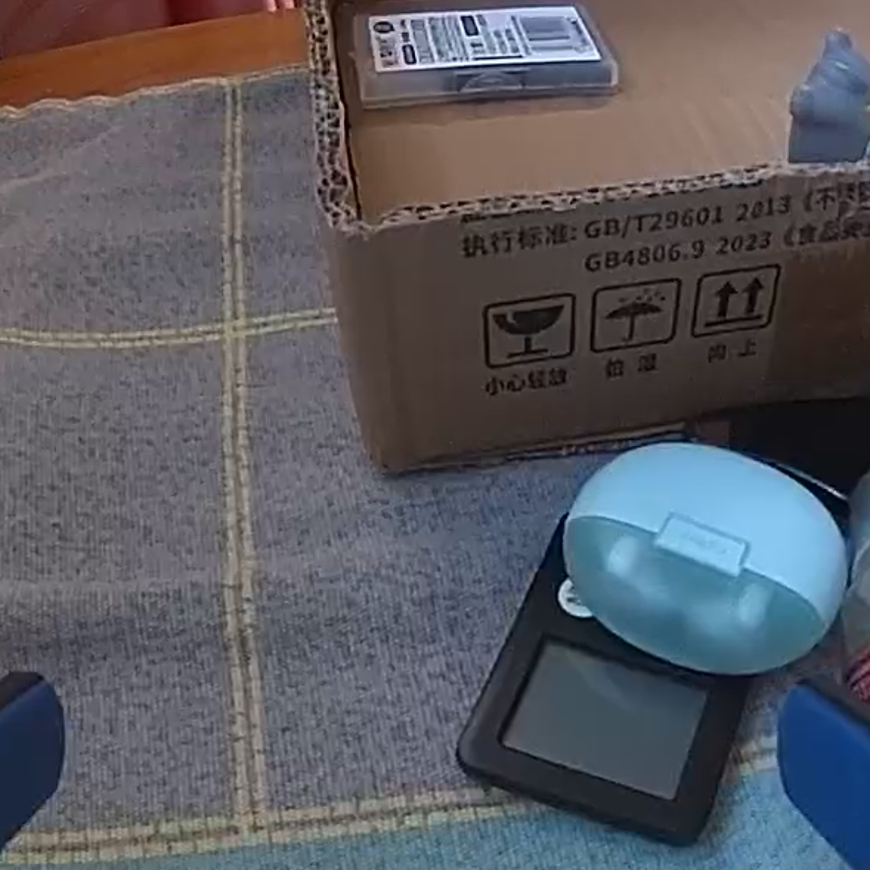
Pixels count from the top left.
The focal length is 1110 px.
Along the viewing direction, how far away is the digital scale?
21.2 centimetres
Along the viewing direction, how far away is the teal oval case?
20.8 centimetres
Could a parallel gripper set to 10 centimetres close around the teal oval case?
yes
